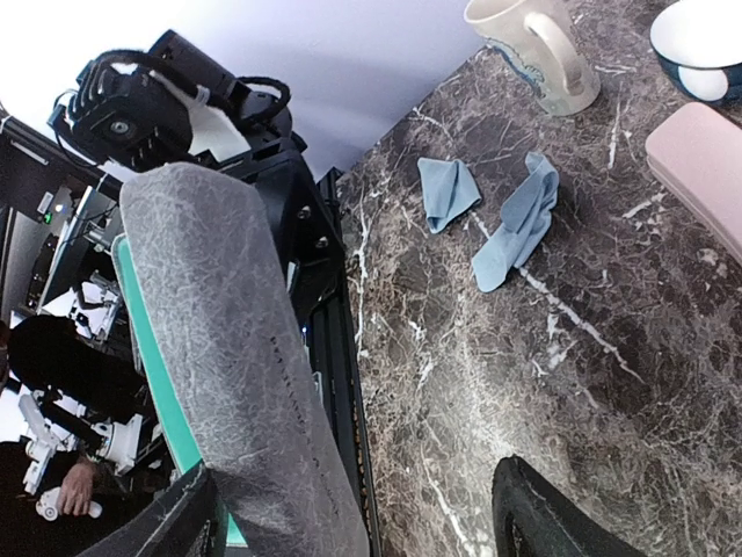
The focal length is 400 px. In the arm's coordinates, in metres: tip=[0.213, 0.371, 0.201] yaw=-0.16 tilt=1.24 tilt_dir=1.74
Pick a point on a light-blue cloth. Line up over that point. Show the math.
Light-blue cloth: pixel (526, 209)
Going straight down, the gripper lands at: (361, 481)
Error right in the image ≈ 0.028 m
Error up in the image ≈ 0.221 m
Image right, in the arm's axes = (cos(yaw), sin(yaw)) = (cos(-0.16), sin(-0.16)) = (0.987, -0.159)
Image up, in the arm's axes = (-sin(yaw), cos(yaw)) = (0.159, 0.987)
Move = error right × image right + error up × image up = 0.028 × (0.987, -0.159) + 0.221 × (0.159, 0.987) = (0.063, 0.214) m
Target = tip + move = (0.213, 0.371) + (0.063, 0.214) = (0.276, 0.585) m
Length of the move = √(0.063² + 0.214²) = 0.223 m
Already lined up (within 0.02 m)? 0.223 ≥ 0.02, so no
